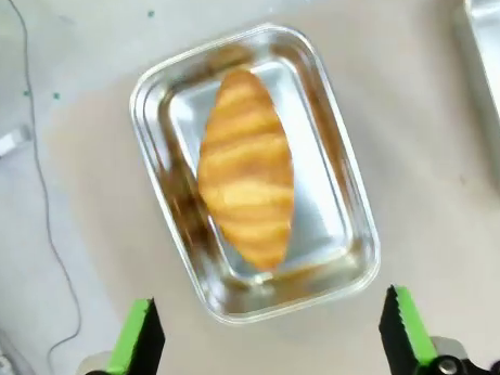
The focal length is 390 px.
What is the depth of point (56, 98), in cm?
124.3
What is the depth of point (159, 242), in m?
0.321
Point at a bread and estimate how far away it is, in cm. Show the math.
Pixel: (245, 162)
Edges: (245, 70), (245, 259)
Apparent span = 259 - 70 = 189 px
Actual span ≈ 13.2 cm
Depth = focal length * actual span / apparent span = 390 * 13.2 / 189 = 27.2 cm
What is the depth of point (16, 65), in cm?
123.9
